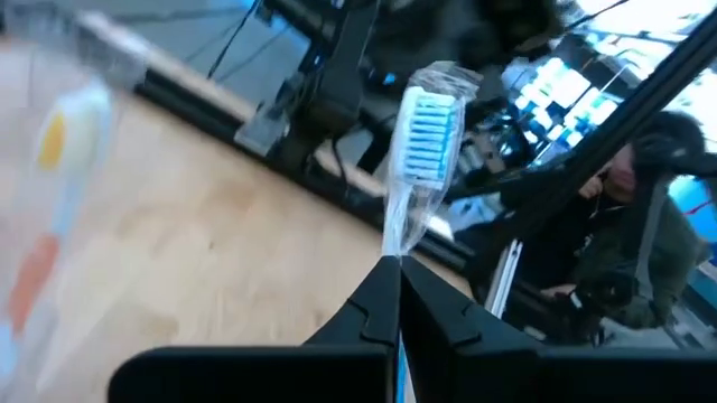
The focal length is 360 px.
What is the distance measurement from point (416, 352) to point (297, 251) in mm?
353

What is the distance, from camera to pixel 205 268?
1.092 ft

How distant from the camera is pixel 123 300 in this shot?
269 mm

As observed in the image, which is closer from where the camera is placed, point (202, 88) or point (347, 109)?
point (347, 109)

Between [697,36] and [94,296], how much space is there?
655mm

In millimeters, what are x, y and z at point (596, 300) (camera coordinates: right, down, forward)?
(431, 175, 660)

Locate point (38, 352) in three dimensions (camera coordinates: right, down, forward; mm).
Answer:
(-195, 89, 217)

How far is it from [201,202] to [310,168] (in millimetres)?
198

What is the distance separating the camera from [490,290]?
575 mm

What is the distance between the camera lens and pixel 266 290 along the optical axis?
1.159ft

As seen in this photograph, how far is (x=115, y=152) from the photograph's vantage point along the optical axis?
1.245 ft

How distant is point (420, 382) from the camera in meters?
0.080

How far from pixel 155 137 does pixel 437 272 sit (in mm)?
442

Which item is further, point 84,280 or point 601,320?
point 601,320

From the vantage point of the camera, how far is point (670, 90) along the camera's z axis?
1.445ft

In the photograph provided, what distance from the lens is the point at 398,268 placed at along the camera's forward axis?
9.5cm

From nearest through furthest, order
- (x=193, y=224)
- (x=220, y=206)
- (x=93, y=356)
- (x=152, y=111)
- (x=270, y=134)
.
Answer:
(x=93, y=356), (x=193, y=224), (x=220, y=206), (x=152, y=111), (x=270, y=134)
